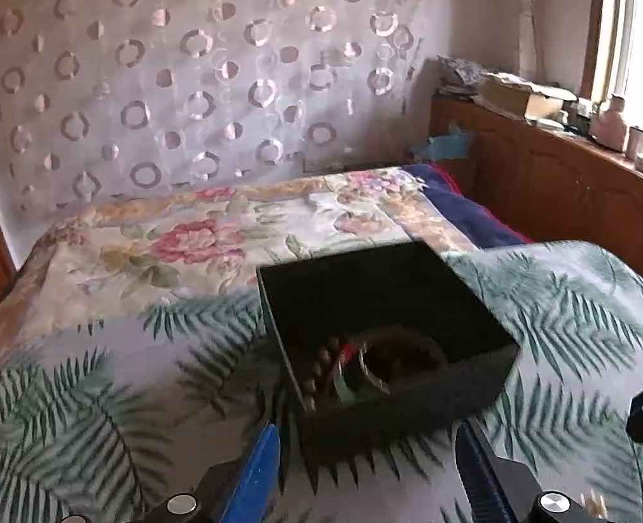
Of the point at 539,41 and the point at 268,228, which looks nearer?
the point at 268,228

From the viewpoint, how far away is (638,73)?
4.233ft

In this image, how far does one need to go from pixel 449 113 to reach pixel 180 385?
2106 mm

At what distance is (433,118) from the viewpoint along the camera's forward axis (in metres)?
2.13

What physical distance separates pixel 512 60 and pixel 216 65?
1.52 meters

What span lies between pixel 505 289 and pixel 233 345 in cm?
24.6

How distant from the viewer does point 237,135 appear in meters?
1.92

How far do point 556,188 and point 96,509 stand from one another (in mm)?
1693

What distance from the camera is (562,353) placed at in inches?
10.27

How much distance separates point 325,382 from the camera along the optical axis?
231mm

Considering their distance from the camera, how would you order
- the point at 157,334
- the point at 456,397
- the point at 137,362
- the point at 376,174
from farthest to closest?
the point at 376,174 → the point at 157,334 → the point at 137,362 → the point at 456,397

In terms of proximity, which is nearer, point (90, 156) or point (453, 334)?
point (453, 334)

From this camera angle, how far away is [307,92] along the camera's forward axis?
1.91m

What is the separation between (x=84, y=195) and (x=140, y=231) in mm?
1002

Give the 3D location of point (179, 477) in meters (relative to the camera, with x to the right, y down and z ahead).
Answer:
(-0.086, 0.119, 0.190)

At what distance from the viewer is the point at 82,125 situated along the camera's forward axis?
1.61m

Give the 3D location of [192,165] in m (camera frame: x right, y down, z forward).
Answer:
(-0.671, -0.511, 1.922)

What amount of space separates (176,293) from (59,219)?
149.3 cm

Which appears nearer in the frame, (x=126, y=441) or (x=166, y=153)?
(x=126, y=441)

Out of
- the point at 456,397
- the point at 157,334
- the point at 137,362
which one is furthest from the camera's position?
the point at 157,334

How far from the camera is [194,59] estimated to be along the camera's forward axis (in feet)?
5.43

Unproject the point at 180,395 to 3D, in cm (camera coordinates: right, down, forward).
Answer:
(-9.8, 8.6, 24.3)

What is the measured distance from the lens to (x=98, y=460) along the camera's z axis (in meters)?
0.20
